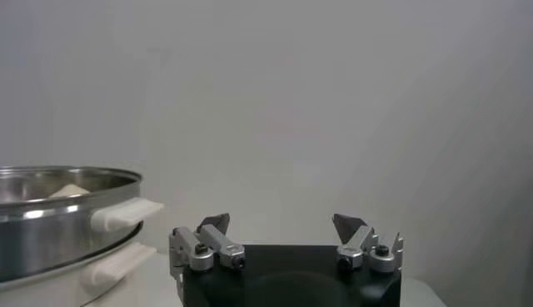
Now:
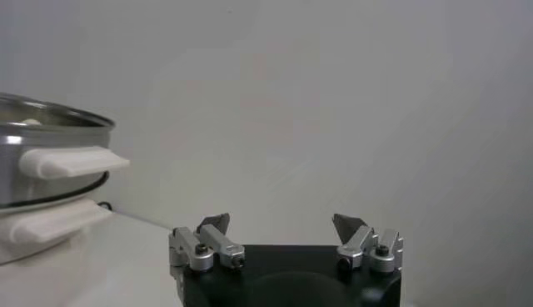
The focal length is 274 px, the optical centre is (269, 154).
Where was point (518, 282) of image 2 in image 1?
[498, 241]
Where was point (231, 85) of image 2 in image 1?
[226, 120]
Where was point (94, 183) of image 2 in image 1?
[136, 227]
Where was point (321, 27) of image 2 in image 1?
[293, 59]
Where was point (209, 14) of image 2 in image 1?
[196, 63]
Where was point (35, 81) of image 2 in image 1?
[48, 147]
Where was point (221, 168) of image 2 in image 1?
[229, 193]
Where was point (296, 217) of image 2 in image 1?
[303, 223]
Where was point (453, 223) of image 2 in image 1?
[436, 203]
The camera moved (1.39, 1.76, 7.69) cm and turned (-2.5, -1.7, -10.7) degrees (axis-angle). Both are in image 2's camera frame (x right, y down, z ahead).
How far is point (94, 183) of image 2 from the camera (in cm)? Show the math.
In image 1: (136, 227)
Lens distortion: small
Corrected for the turn = (136, 227) rotated by (2.5, 1.7, 10.7) degrees = (137, 189)
Disparity in x = 137 - 94 = 43 px
Pixels from centre = 137 - 269 = -132 px
Depth = (focal length * move right - pixels from centre * move ahead) / disparity = (274 * 1.39 - (-132) * 7.69) / 43 = (380.86 - (-1015.08)) / 43 = 1395.94 / 43 = 32.5 cm
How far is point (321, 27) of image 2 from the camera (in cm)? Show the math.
In image 1: (293, 59)
Lens distortion: small
Corrected for the turn = (293, 59) rotated by (2.5, 1.7, 10.7) degrees = (320, 52)
Disparity in y = 52 - 27 = 25 px
Pixels from centre = 52 - 154 = -102 px
Depth = (focal length * move down - pixels from centre * move ahead) / disparity = (274 * 1.76 - (-102) * 7.69) / 25 = (482.24 - (-784.38)) / 25 = 1266.62 / 25 = 50.7 cm
